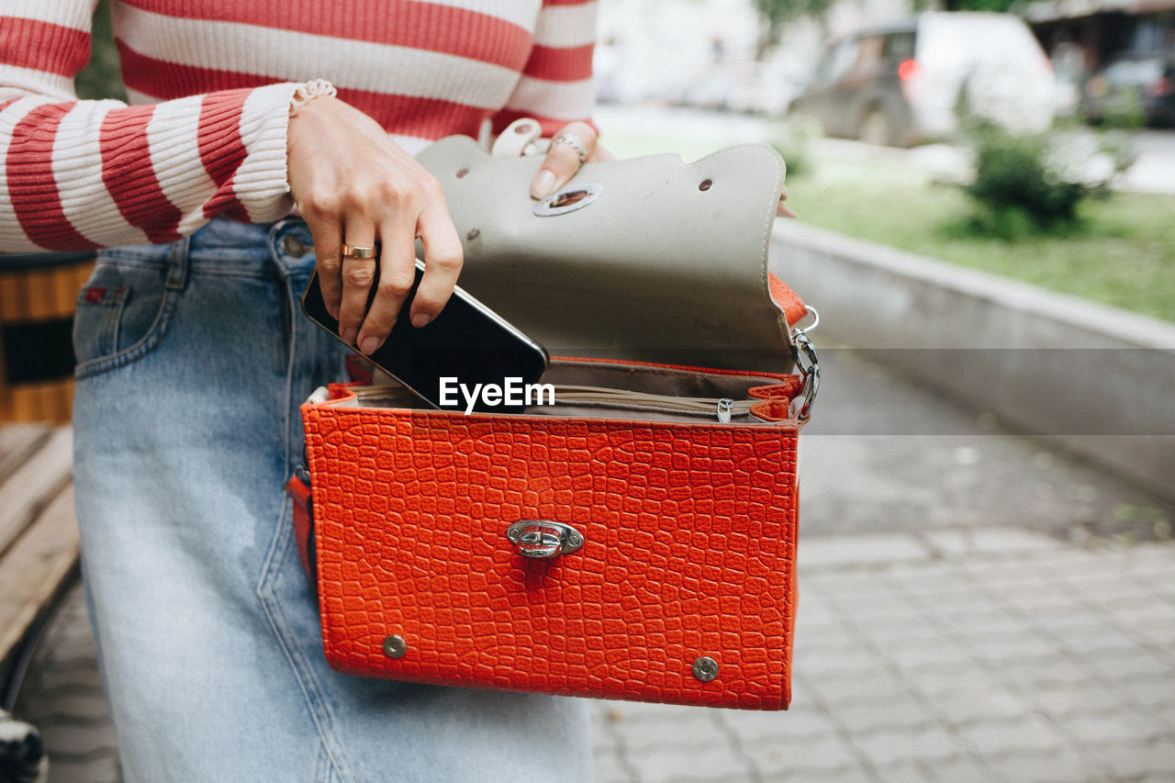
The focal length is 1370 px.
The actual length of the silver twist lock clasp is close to 37 mm.
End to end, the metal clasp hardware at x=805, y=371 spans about 57 mm.
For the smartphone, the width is 56 mm.
